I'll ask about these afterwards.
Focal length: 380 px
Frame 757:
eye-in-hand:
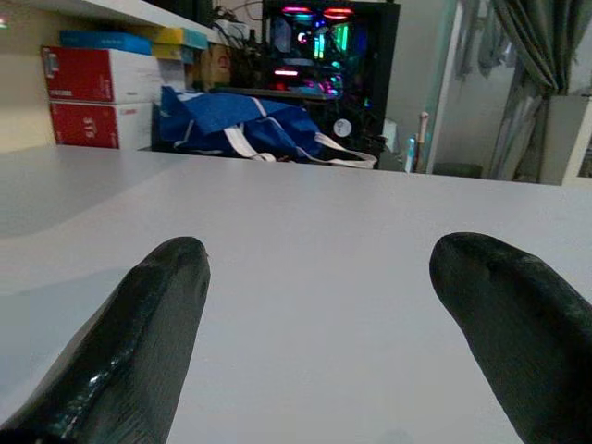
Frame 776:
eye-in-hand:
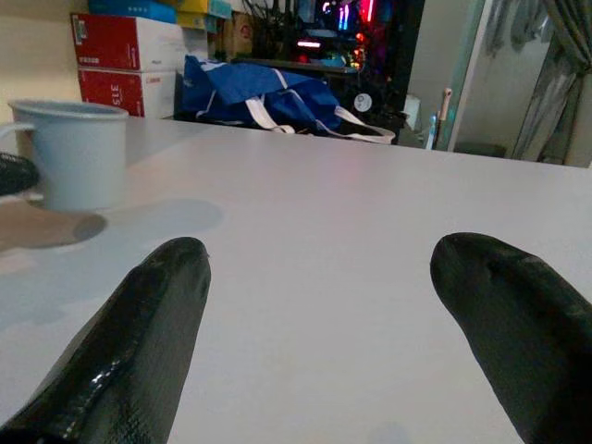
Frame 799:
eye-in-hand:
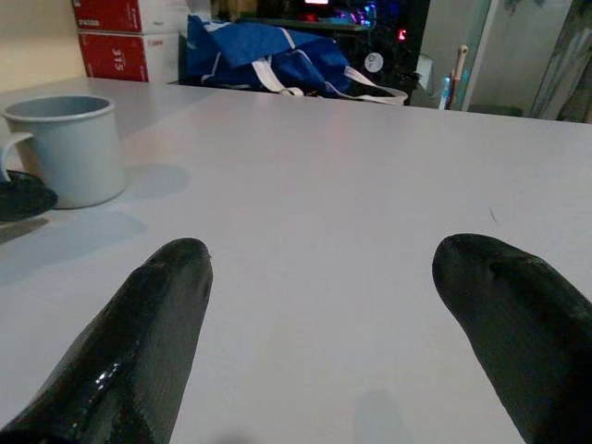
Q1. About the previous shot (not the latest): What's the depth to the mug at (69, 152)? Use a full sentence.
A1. From where the picture was taken, the mug at (69, 152) is about 284 millimetres away.

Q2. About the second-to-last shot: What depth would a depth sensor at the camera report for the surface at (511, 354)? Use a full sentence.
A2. The estimated depth of the surface at (511, 354) from the camera is 74 millimetres.

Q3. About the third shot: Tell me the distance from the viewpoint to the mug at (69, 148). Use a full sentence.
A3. The estimated depth of the mug at (69, 148) from the camera is 293 millimetres.

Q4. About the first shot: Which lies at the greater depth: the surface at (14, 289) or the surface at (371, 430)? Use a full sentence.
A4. For the surface at (14, 289) versus the surface at (371, 430), the deeper object is the surface at (14, 289).

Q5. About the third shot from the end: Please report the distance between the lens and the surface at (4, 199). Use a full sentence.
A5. The surface at (4, 199) has a depth from the camera of 474 millimetres.

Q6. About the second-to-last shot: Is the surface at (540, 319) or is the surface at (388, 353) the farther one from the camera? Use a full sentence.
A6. From the camera's viewpoint, the farther of the surface at (540, 319) and the surface at (388, 353) is the surface at (388, 353).

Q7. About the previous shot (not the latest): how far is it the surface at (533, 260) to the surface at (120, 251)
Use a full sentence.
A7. The actual distance between the surface at (533, 260) and the surface at (120, 251) is close to 312 millimetres.

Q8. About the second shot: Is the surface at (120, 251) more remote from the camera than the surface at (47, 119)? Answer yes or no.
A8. Yes.

